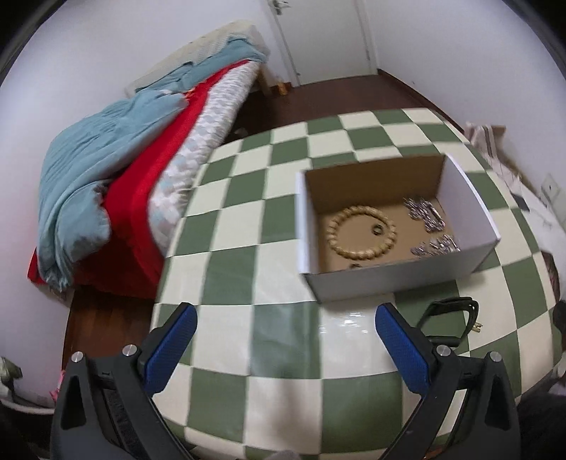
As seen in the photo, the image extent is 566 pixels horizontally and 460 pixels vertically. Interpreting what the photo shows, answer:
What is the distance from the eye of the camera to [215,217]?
340mm

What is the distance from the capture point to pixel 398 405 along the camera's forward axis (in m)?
0.125

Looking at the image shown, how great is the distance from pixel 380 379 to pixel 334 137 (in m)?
0.387

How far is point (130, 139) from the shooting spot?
54.8 centimetres

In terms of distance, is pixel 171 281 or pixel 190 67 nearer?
pixel 171 281

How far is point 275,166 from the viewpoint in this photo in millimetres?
371

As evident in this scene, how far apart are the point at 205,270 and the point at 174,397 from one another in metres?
0.179

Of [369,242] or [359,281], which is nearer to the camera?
[359,281]

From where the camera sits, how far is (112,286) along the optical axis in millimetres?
590

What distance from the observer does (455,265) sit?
148 millimetres

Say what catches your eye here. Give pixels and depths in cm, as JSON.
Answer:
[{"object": "cardboard box", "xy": [386, 282], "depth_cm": 17.1}]

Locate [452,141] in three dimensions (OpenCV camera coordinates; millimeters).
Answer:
(317, -173, 292)

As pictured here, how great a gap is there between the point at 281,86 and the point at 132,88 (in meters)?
1.751

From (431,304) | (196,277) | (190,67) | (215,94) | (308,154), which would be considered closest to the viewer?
(431,304)

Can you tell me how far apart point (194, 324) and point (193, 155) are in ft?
1.741

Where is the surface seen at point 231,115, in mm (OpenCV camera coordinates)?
(-201, -450, 749)

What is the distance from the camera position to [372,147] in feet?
1.089

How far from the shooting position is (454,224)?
7.81 inches
